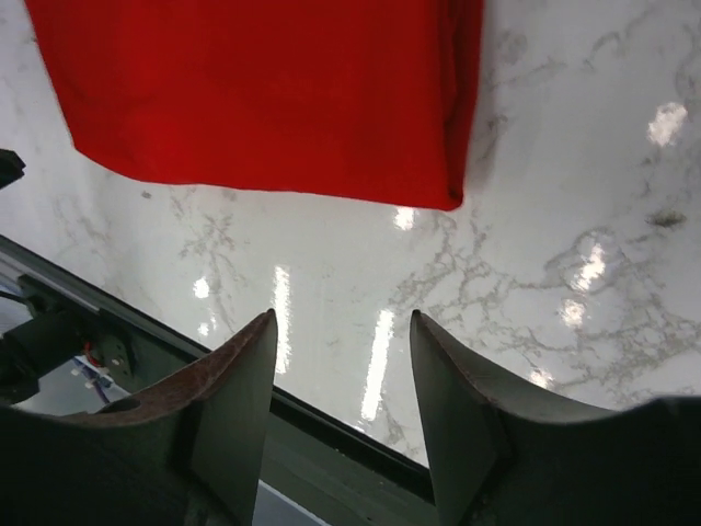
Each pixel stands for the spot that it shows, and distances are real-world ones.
Distance (point (217, 130), point (468, 203)) - 0.14 m
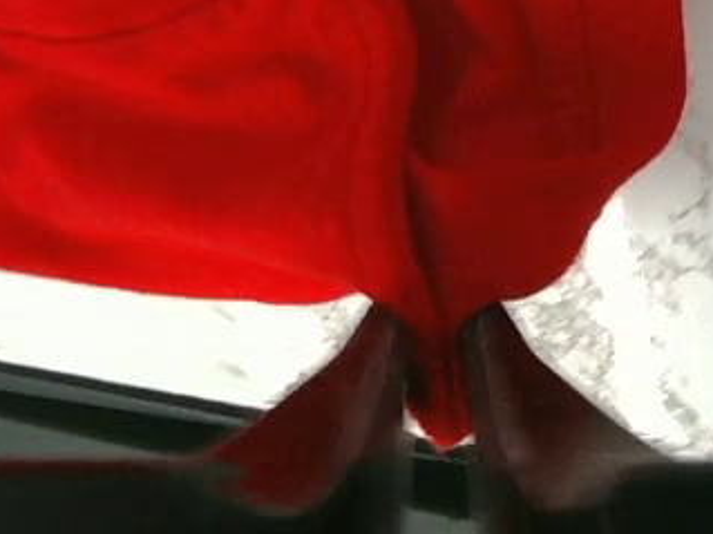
Distance (point (383, 12), point (289, 409)) - 0.08 m
